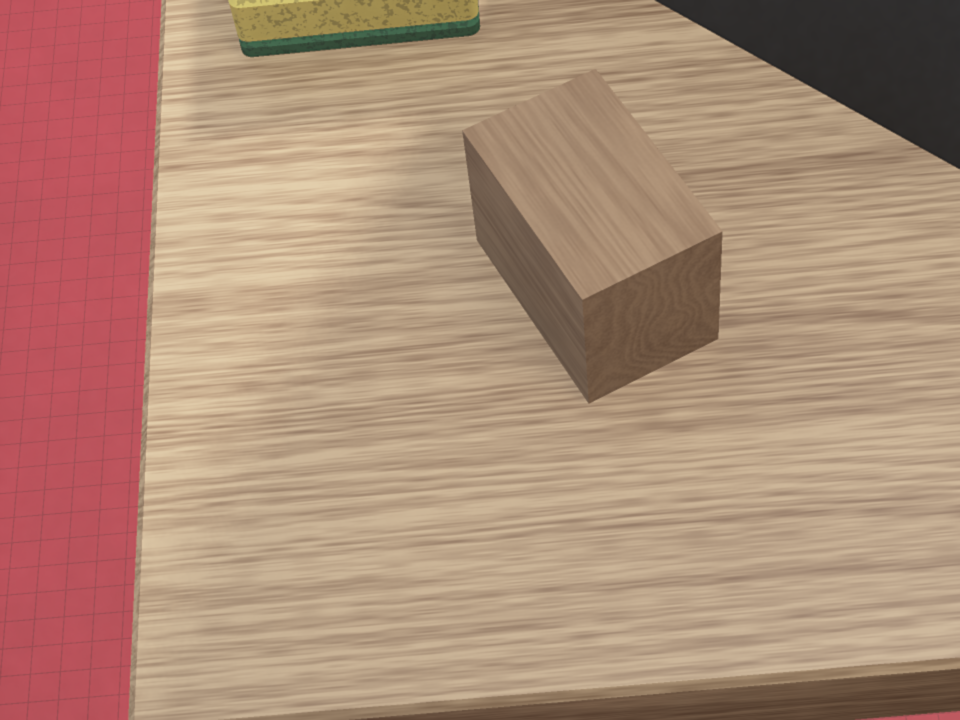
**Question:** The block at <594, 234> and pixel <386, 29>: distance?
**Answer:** 134 millimeters.

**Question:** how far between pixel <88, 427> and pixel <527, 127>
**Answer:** 915 millimeters.

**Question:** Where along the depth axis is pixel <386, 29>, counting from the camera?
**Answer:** 596 millimeters.

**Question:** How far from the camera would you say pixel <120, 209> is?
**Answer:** 1485 millimeters.

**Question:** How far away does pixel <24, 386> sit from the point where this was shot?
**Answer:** 1403 millimeters.

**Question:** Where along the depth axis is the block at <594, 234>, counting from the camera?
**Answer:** 496 millimeters.

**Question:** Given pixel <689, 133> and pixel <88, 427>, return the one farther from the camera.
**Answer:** Pixel <88, 427>.

